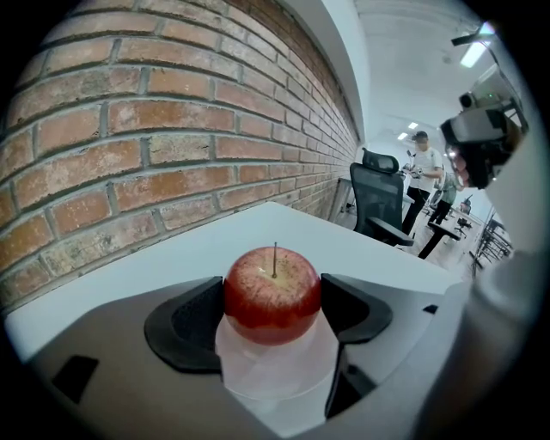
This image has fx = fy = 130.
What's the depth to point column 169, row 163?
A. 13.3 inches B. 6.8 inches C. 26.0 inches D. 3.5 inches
B.
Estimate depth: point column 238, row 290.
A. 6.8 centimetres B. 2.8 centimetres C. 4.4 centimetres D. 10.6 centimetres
A.
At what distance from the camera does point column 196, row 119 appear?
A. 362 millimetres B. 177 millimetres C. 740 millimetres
B.
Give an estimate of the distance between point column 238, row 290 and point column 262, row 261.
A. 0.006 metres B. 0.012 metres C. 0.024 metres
C.
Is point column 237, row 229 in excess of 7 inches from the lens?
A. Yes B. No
A.
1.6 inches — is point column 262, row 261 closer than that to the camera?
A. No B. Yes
A.
